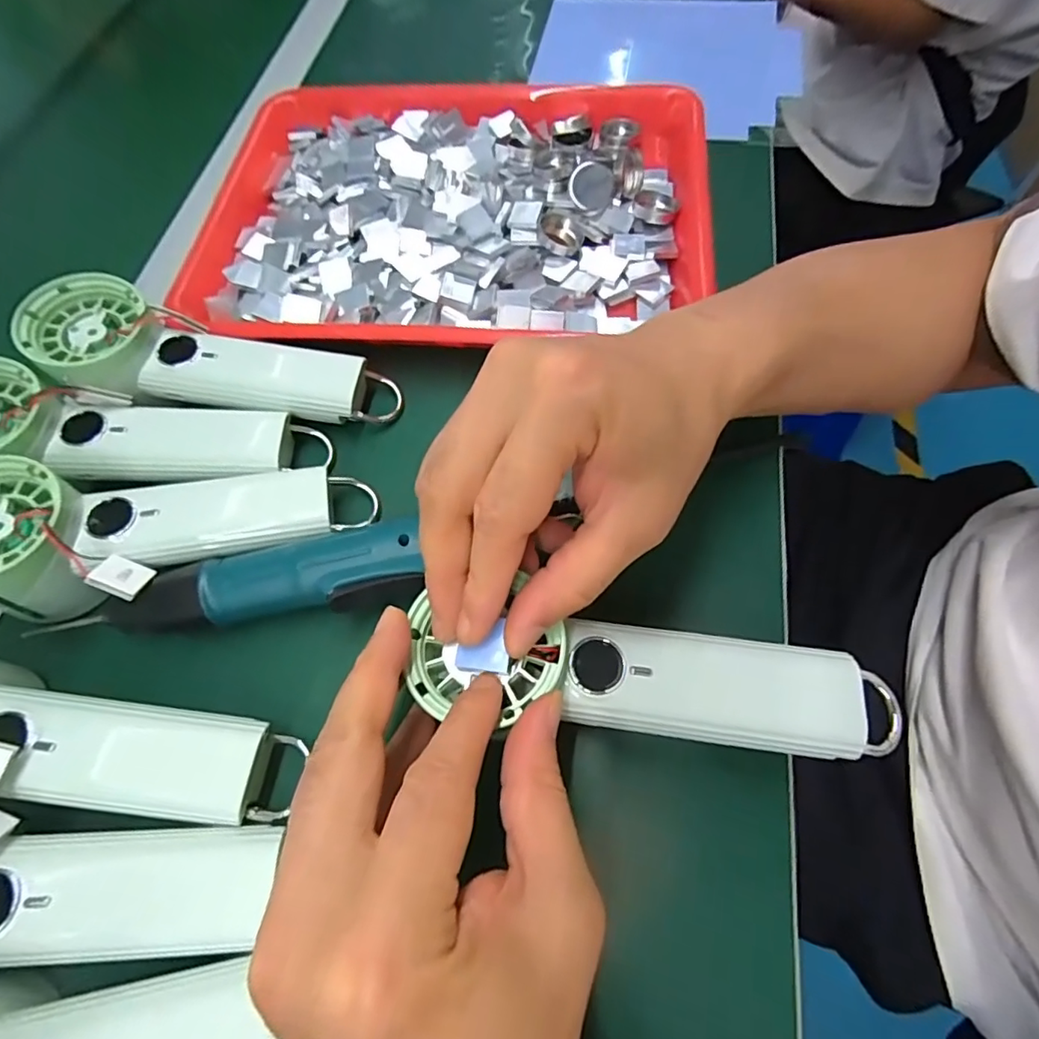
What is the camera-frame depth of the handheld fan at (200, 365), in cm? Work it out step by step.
Opposite edges: (12, 314), (399, 393)
Actual size across the view ≈ 22.1 cm
Size in pixels = √((399 − 12)² + (393 − 314)²) = 395 px
Focal length ≈ 550 px
Distance from the camera = focal length × actual size ÷ size in pixels = 550 × 22.1 ÷ 395 = 30.8 cm
